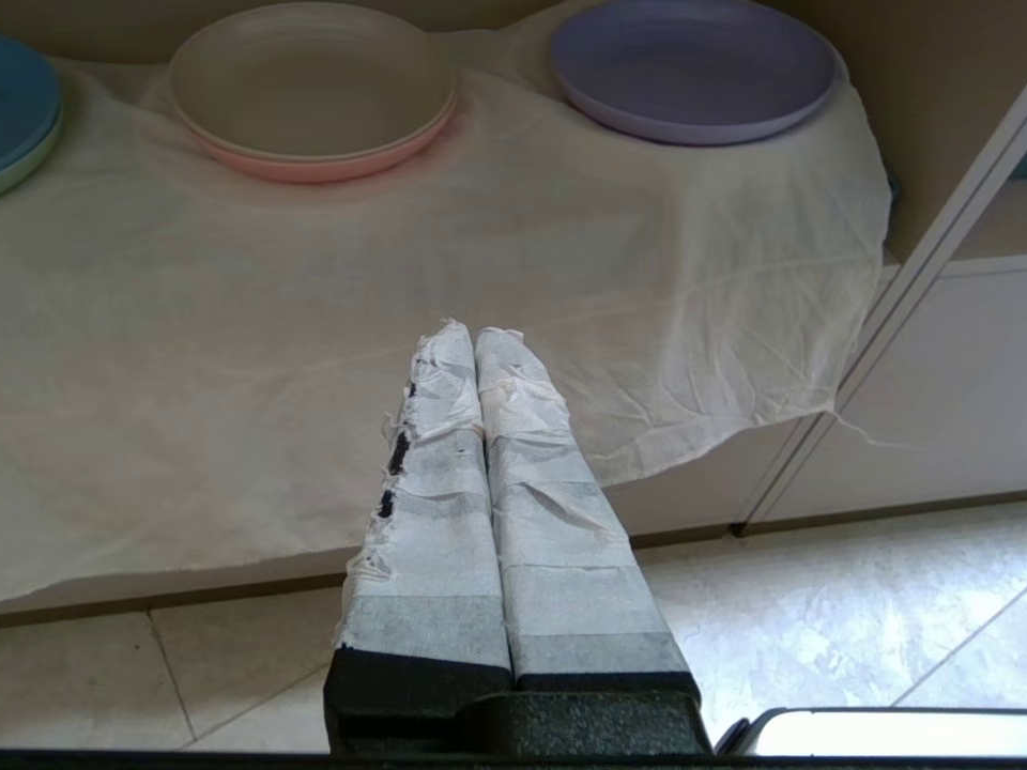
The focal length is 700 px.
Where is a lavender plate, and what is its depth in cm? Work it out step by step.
Position in the image: (694, 68)
Opposite edges: (553, 73), (842, 73)
Span in pixels = 842 - 553 = 289 px
Physical span ≈ 19.8 cm
Distance from the camera = focal length * physical span / span in pixels = 700 * 19.8 / 289 = 48.0 cm
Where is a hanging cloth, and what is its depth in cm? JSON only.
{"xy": [264, 352], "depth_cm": 41.9}
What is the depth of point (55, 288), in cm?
41.2
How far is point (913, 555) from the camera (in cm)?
77.7
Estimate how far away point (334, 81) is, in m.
0.515
